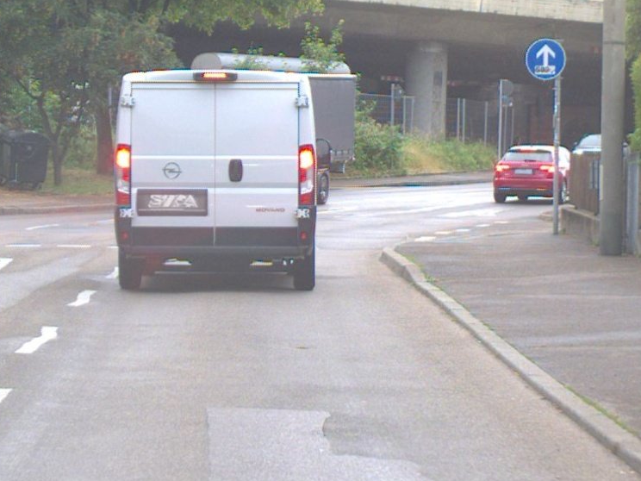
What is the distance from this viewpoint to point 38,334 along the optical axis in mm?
22544

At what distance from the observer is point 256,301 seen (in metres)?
27.5

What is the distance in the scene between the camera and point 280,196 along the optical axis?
29.0m

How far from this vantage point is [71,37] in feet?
232

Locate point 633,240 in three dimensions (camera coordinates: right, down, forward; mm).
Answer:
(3831, 6, 36242)

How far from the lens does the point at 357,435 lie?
50.9 feet

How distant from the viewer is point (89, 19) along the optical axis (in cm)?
7279

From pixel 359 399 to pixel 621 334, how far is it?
596cm

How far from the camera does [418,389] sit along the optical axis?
18555 mm

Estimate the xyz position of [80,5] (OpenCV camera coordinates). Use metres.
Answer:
(-5.71, -5.57, 70.17)

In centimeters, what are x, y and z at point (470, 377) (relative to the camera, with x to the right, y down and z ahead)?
(99, 90, 1960)

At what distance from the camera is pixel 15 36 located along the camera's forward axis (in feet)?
232

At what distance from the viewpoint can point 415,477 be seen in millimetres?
13735
